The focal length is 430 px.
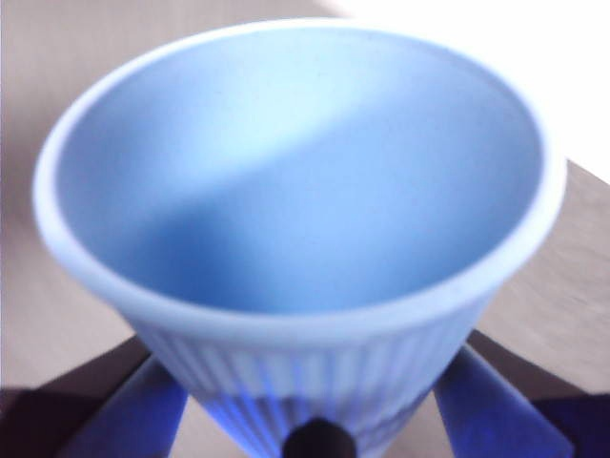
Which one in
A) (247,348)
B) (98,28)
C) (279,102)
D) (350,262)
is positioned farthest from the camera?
(98,28)

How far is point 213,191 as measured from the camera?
0.112 metres

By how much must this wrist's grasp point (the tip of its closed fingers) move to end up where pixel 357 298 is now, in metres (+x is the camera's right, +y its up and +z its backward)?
(0.015, 0.003, -0.003)

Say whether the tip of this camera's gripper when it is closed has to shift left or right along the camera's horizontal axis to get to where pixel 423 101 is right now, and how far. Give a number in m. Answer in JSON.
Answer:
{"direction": "right", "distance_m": 0.025}

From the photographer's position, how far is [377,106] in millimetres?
104

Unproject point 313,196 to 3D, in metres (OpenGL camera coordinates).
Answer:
(0.000, 0.009, -0.124)

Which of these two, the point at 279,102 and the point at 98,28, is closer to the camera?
the point at 279,102

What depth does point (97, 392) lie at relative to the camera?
7.1cm

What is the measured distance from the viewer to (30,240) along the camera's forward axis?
0.321 metres

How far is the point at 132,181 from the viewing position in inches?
3.58

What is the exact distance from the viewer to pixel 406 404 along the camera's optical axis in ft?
0.188

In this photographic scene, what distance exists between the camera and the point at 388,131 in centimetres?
10.6

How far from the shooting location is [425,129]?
0.100 meters

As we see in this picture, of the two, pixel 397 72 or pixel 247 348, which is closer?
pixel 247 348

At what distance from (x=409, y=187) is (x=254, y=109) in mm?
43

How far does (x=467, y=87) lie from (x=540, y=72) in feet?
2.161

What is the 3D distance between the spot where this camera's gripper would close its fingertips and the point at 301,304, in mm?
11

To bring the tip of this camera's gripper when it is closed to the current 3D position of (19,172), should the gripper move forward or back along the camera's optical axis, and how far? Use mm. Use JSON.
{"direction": "forward", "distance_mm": 208}

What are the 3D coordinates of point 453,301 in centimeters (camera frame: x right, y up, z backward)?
(1.7, -0.9, -5.1)

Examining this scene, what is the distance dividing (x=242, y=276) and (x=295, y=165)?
0.038 m

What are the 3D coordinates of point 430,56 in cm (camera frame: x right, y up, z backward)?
(2.5, 3.6, -9.2)

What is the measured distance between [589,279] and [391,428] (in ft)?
2.028

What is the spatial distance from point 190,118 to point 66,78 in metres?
0.376

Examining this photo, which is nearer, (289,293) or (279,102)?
(279,102)

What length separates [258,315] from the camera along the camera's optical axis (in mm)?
140

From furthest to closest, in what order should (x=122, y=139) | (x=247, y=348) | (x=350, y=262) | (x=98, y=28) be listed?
(x=98, y=28) > (x=350, y=262) > (x=122, y=139) > (x=247, y=348)

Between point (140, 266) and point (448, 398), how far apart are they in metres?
0.075
